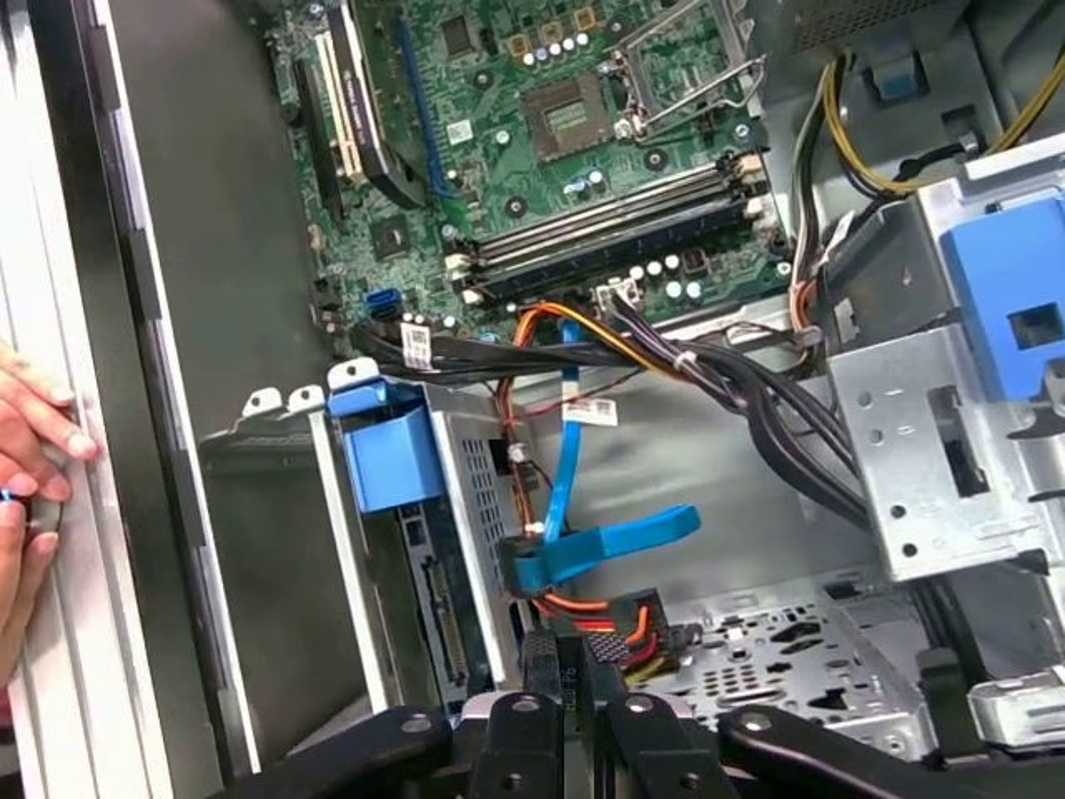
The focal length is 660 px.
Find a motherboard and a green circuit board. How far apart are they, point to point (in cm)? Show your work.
Motherboard: at (501, 153), depth ≈ 35.4 cm
Green circuit board: at (496, 107), depth ≈ 35.6 cm
Difference across the image ≈ 2.7 cm
Depth difference = 35.6 - 35.4 = 0.2 cm
Straight-line distance = sqrt(difference across the image^2 + depth difference^2) = sqrt(2.7^2 + 0.2^2) = 2.7 cm
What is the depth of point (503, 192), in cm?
35.2
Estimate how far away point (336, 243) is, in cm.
37.3
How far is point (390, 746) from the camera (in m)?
0.10
